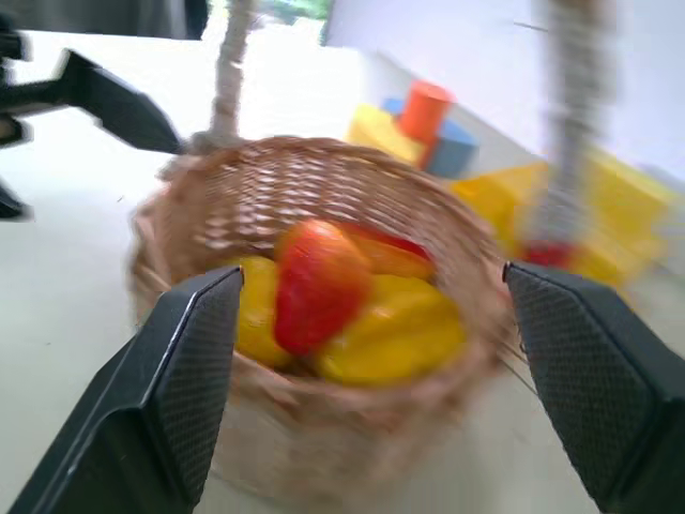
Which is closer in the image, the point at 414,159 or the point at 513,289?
the point at 513,289

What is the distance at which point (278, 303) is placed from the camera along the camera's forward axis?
8.74 inches

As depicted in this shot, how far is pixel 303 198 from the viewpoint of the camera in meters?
0.298

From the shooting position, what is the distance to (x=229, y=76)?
0.214 meters

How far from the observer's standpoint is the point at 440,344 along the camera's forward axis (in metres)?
0.241

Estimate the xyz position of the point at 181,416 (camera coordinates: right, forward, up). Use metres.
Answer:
(-0.024, 0.064, -0.024)

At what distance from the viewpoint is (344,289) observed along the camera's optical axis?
0.742 ft

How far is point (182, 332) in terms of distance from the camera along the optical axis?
0.067 m

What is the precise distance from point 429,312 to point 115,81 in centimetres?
20.0

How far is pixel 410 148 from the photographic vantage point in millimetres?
461

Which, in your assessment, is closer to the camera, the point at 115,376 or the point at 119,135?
the point at 115,376

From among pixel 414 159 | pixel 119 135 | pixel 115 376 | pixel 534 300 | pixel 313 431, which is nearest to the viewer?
pixel 115 376

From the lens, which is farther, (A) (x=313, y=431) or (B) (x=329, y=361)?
(B) (x=329, y=361)

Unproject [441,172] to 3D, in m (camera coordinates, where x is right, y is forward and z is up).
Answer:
(0.125, 0.512, 0.101)

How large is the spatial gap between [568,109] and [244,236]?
0.692 feet

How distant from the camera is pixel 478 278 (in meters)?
0.242

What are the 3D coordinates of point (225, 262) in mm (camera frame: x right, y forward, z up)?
(-75, 282, -4)

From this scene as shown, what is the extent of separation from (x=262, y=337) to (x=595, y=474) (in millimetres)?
174

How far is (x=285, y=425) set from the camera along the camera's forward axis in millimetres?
143

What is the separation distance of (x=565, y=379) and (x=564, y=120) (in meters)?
0.089

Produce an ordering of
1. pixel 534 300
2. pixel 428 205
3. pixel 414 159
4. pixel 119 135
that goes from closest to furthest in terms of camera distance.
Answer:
pixel 534 300 < pixel 119 135 < pixel 428 205 < pixel 414 159

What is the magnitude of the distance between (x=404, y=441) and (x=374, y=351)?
76 millimetres

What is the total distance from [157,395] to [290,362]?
175 millimetres
